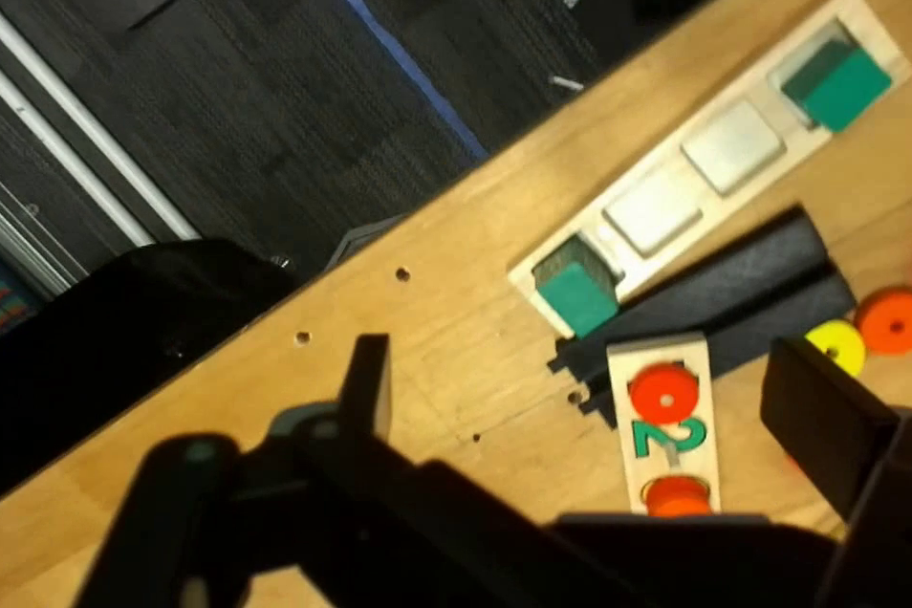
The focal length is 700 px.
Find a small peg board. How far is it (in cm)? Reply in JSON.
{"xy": [699, 467], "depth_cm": 41.6}
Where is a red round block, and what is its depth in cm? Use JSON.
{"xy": [664, 394], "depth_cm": 38.4}
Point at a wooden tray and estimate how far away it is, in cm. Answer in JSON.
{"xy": [689, 175], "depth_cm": 36.4}
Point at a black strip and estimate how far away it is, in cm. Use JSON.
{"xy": [725, 293], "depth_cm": 38.3}
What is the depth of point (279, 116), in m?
1.329
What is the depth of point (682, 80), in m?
0.354
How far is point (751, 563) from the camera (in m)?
0.087
